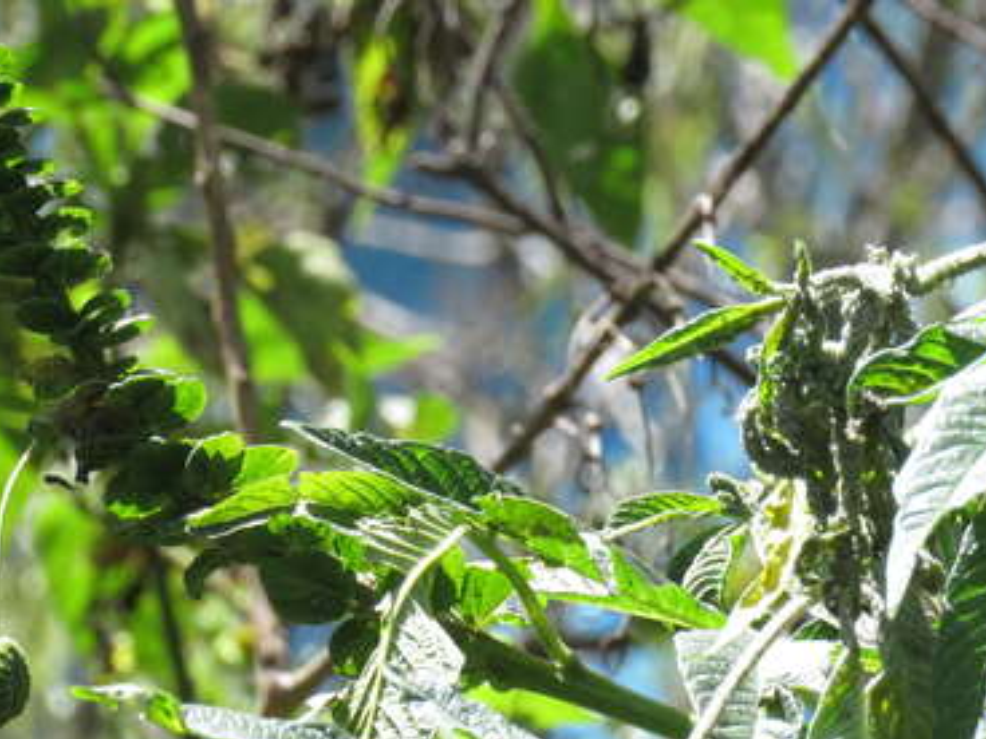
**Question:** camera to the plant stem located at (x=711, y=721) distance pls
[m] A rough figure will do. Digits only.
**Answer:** 0.49

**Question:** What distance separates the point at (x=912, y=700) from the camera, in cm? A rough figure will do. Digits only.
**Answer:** 48

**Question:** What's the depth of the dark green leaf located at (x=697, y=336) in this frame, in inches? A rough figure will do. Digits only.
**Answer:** 21

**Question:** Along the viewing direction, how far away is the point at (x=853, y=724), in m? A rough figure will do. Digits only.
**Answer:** 0.49

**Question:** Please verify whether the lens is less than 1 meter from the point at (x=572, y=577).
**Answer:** Yes.

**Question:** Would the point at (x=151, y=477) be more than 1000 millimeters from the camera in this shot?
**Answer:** No.

